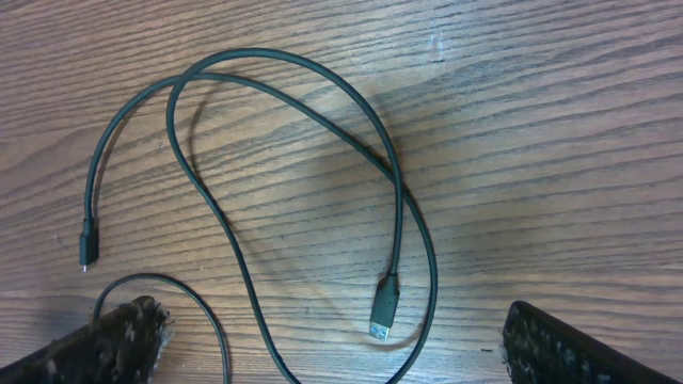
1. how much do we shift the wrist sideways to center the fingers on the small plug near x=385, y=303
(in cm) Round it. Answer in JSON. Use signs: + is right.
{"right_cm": 3}
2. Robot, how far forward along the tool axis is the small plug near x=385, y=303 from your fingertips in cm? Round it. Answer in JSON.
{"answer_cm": 9}
